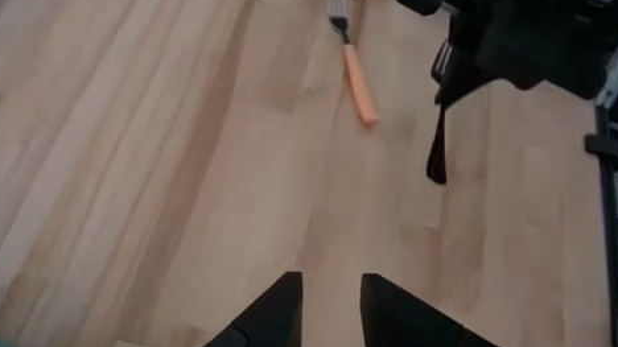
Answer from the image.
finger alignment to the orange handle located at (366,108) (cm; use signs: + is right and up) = (6.3, 1.3)
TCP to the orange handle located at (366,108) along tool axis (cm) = 39.6
